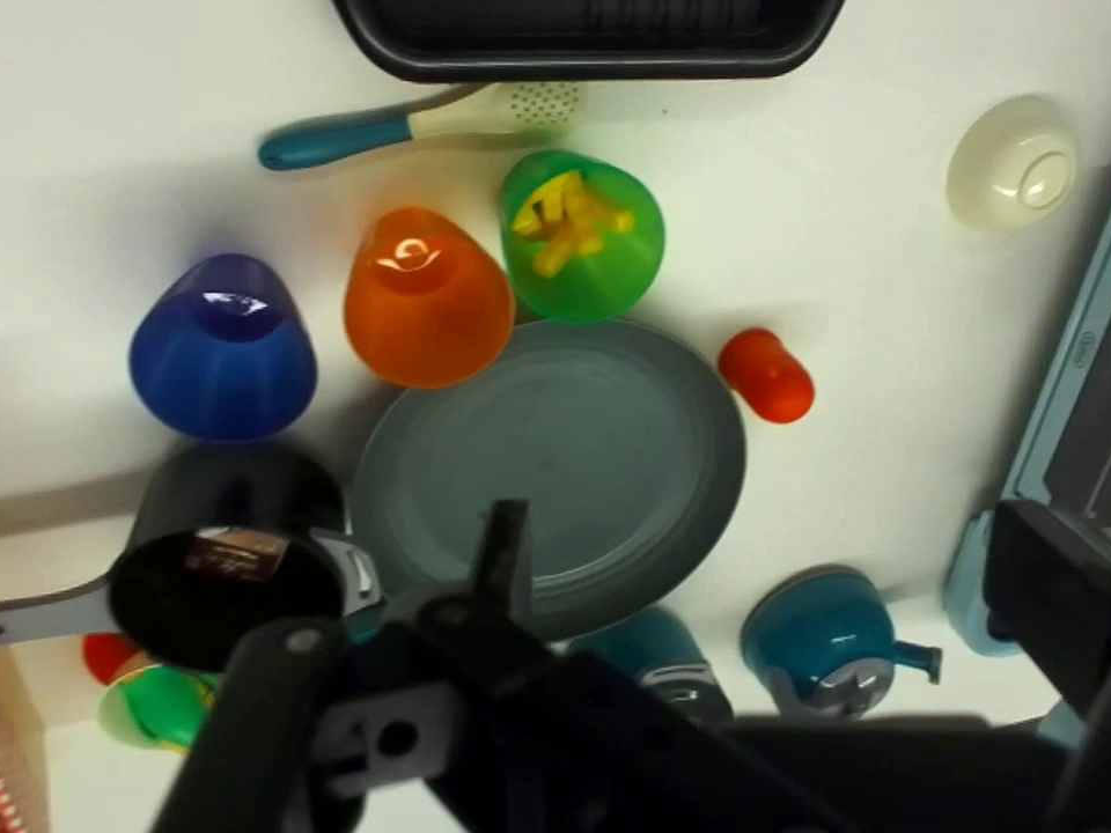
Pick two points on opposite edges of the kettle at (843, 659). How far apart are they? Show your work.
Actual span ≈ 11.7 cm
Endpoints: (785, 579), (876, 704)
Span in pixels = √((876 - 785)² + (704 - 579)²) = 155 px
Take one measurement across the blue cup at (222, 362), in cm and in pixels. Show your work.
Actual span ≈ 8.1 cm
Endpoints: (180, 278), (261, 439)
Span in pixels = √((261 - 180)² + (439 - 278)²) = 180 px
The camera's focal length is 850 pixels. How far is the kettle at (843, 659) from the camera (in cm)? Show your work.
Distance from the camera = focal length × actual span / span in pixels = 850 × 11.7 / 155 = 64.2 cm
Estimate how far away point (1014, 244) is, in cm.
56.3
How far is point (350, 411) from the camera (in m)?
0.49
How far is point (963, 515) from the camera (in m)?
0.70
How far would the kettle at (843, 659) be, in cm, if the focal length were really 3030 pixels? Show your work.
Distance from the camera = focal length × actual span / span in pixels = 3030 × 11.7 / 155 = 228.7 cm
